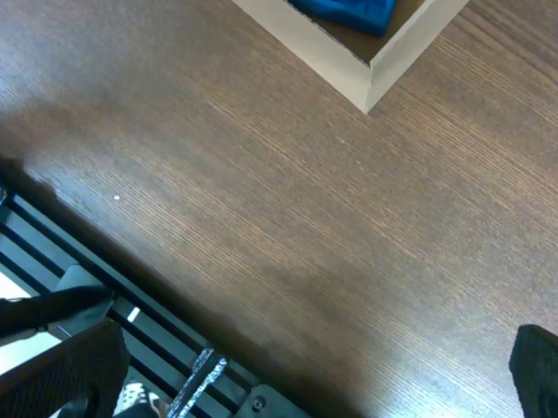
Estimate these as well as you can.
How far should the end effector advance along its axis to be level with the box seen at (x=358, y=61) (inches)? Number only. 7.1
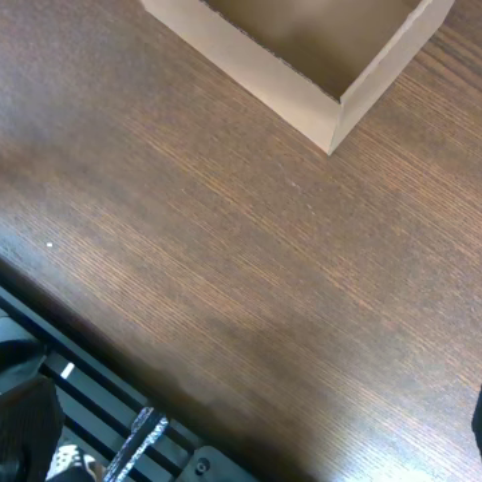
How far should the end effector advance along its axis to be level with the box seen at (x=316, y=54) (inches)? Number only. 11.7
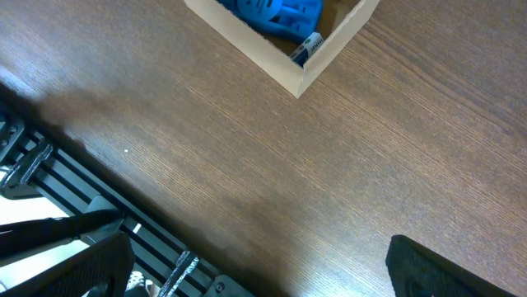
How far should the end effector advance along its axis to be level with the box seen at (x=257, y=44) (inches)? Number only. 8.2
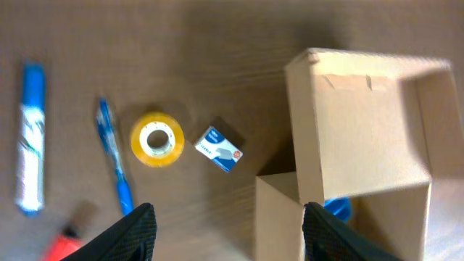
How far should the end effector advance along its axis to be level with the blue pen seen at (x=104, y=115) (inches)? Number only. 6.0
